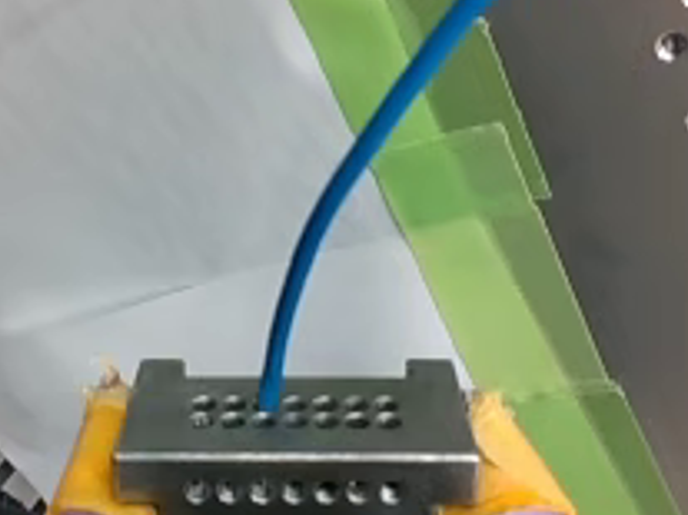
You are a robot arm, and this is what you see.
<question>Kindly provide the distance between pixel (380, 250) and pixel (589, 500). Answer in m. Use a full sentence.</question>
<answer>Pixel (380, 250) and pixel (589, 500) sit about 0.113 m from each other.</answer>
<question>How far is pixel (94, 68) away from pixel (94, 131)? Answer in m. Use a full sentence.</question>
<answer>The direct distance between pixel (94, 68) and pixel (94, 131) works out to 0.023 m.</answer>
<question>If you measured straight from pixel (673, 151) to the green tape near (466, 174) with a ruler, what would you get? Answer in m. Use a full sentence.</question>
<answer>Measured point to point, pixel (673, 151) and the green tape near (466, 174) are 0.051 m apart.</answer>
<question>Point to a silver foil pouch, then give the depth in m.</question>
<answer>This image doesn't seem to have a silver foil pouch in it.</answer>
